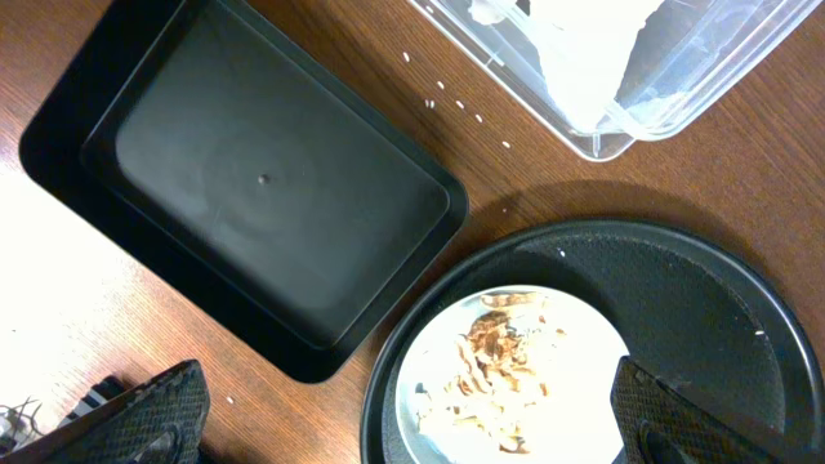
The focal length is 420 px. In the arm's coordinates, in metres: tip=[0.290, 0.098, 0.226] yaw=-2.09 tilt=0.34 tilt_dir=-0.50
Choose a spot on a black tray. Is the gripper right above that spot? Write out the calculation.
Black tray: pixel (201, 142)
Where the gripper would land: (414, 242)
Error right in the image ≈ -0.165 m
Error up in the image ≈ 0.076 m
Image right, in the arm's axes = (cos(yaw), sin(yaw)) = (cos(-2.09), sin(-2.09)) = (-0.496, -0.868)
Image up, in the arm's axes = (-sin(yaw), cos(yaw)) = (0.868, -0.496)
Move = error right * image right + error up * image up = -0.165 * (-0.496, -0.868) + 0.076 * (0.868, -0.496) = (0.148, 0.106) m
Goal = tip + move = (0.290, 0.098) + (0.148, 0.106) = (0.438, 0.204) m
Distance to move = sqrt(0.148^2 + 0.106^2) = 0.182 m
Lined up (within 0.02 m)? 0.182 >= 0.02, so no
